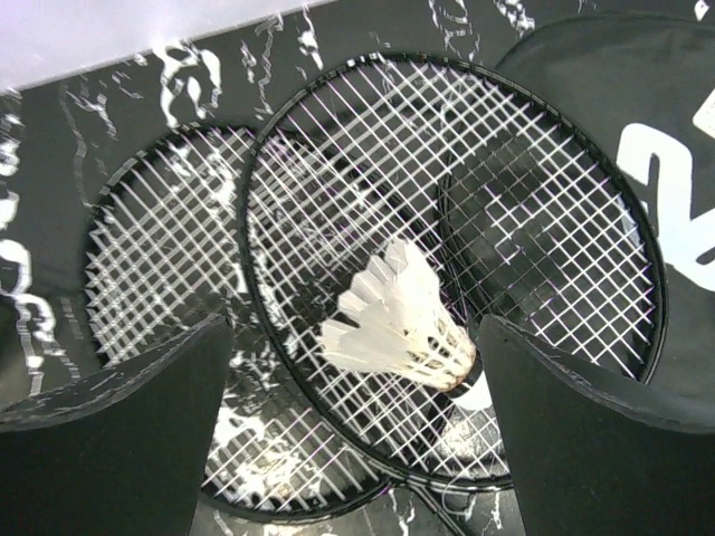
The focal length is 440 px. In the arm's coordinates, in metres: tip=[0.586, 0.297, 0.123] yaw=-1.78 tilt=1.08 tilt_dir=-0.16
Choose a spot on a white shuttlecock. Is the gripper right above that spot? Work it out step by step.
White shuttlecock: pixel (408, 335)
Spot straight below the gripper: (369, 338)
Error right in the image ≈ 0.018 m
Error up in the image ≈ 0.001 m
Image right, in the arm's axes = (cos(yaw), sin(yaw)) = (cos(-1.78), sin(-1.78)) = (-0.208, -0.978)
Image up, in the arm's axes = (-sin(yaw), cos(yaw)) = (0.978, -0.208)
Move = error right · image right + error up · image up = 0.018 · (-0.208, -0.978) + 0.001 · (0.978, -0.208) = (-0.003, -0.018) m
Target = tip + move = (0.586, 0.297) + (-0.003, -0.018) = (0.583, 0.279) m
Length of the move = √((-0.003)² + (-0.018)²) = 0.018 m
Lined up (within 0.02 m)? 0.018 < 0.02, so yes
